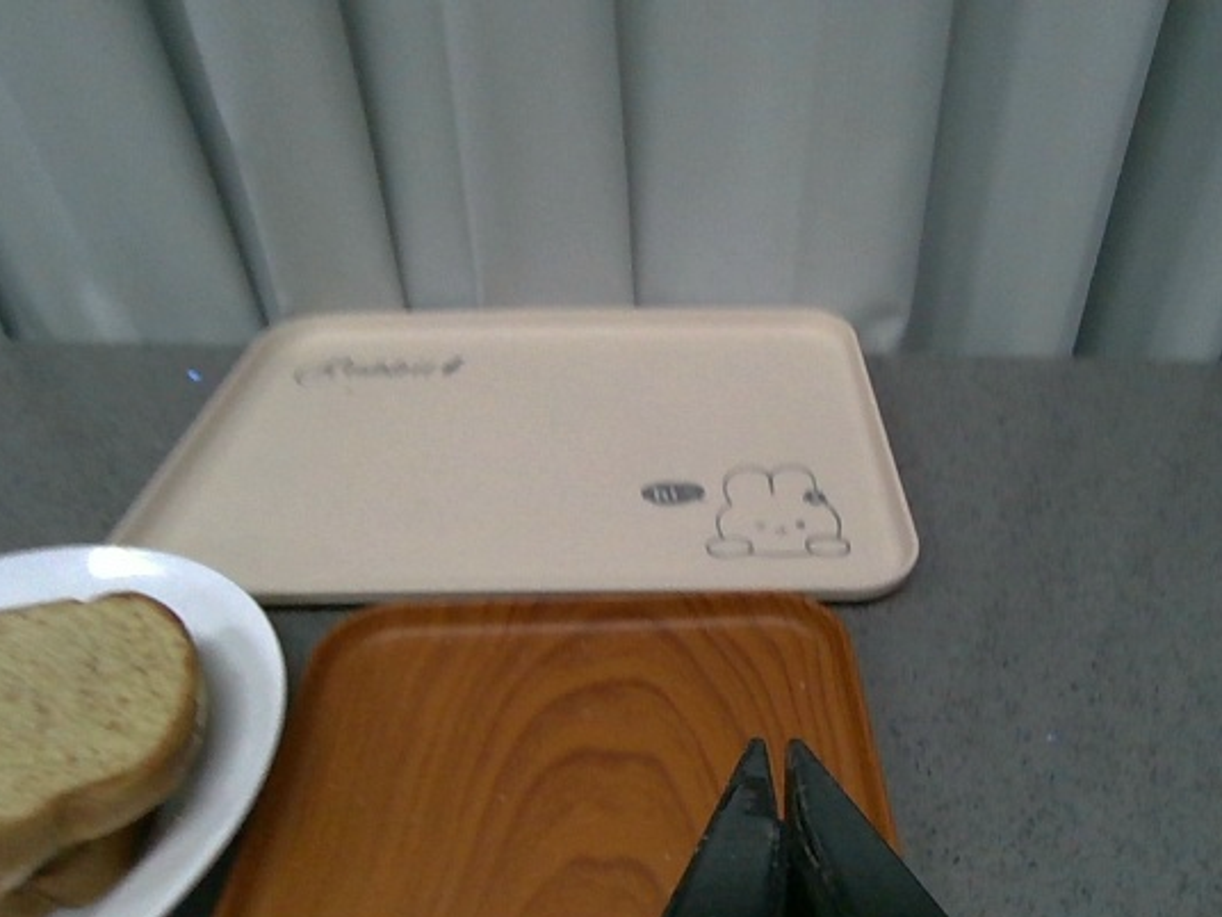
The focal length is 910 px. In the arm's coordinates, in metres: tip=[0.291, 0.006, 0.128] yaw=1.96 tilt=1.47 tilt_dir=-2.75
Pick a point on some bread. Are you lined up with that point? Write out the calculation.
Bread: at (71, 694)
Where the gripper would land if it went straight down: below the picture
Error right in the picture: about -0.207 m
Error up in the picture: about 0.137 m
Picture right, in the arm's axes = (cos(yaw), sin(yaw)) = (cos(1.96), sin(1.96)) = (-0.379, 0.925)
Picture up, in the arm's axes = (-sin(yaw), cos(yaw)) = (-0.925, -0.379)
Move = error right * picture right + error up * picture up = -0.207 * (-0.379, 0.925) + 0.137 * (-0.925, -0.379) = (-0.048, -0.243) m
New position = tip + move = (0.291, 0.006) + (-0.048, -0.243) = (0.243, -0.237) m
Length of the move = sqrt((-0.048)^2 + (-0.243)^2) = 0.248 m
Lined up (within 0.02 m)? 0.248 >= 0.02, so no
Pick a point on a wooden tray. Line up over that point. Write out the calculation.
Wooden tray: at (498, 776)
Where the gripper would land if it went straight down: below the picture
Error right in the picture: about -0.082 m
Error up in the picture: about 0.155 m
Picture right, in the arm's axes = (cos(yaw), sin(yaw)) = (cos(1.96), sin(1.96)) = (-0.379, 0.925)
Picture up, in the arm's axes = (-sin(yaw), cos(yaw)) = (-0.925, -0.379)
Move = error right * picture right + error up * picture up = -0.082 * (-0.379, 0.925) + 0.155 * (-0.925, -0.379) = (-0.112, -0.135) m
New position = tip + move = (0.291, 0.006) + (-0.112, -0.135) = (0.179, -0.129) m
Length of the move = sqrt((-0.112)^2 + (-0.135)^2) = 0.175 m
Lined up before the move (within 0.02 m)? 0.175 >= 0.02, so no
